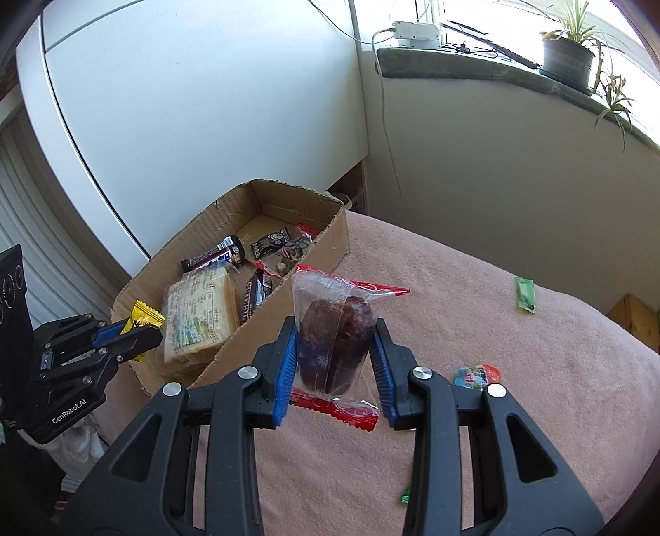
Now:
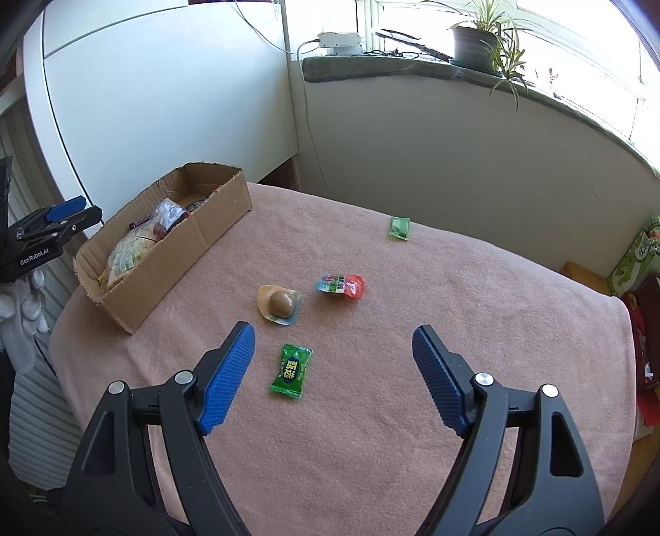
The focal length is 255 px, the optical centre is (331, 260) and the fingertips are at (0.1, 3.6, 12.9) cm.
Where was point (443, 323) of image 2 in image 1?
[560, 413]
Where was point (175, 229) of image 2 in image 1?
[264, 303]
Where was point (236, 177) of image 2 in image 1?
[338, 217]
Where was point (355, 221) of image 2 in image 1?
[482, 284]
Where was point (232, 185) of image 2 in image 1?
[333, 229]
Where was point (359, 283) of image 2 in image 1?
[497, 377]
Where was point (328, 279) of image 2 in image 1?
[469, 374]
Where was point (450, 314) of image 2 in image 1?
[566, 403]
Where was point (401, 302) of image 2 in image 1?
[529, 394]
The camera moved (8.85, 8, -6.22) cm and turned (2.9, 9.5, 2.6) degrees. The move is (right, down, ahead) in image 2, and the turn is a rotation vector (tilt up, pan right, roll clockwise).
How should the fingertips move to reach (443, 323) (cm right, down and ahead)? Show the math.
In image 1: (560, 413)
Lens distortion: too large to triangulate
Estimated depth ≈ 21.3 cm
Right of the camera ≈ 10.3 cm
Down from the camera ≈ 5.8 cm
From the fingertips = (right, down, depth) − fingertips = (10.3, 5.8, 21.3) − (0.1, 3.6, 12.9) = (10.2, 2.2, 8.4) cm
Would the fingertips close on that exact spot? no
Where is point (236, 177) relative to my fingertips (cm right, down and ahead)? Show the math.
In image 1: (338, 217)
Lens distortion: too large to triangulate
Estimated depth ≈ 30.3 cm
Right of the camera ≈ -12.3 cm
Down from the camera ≈ -10.8 cm
From the fingertips = (right, down, depth) − fingertips = (-12.3, -10.8, 30.3) − (0.1, 3.6, 12.9) = (-12.4, -14.4, 17.4) cm
Would the fingertips close on that exact spot? no
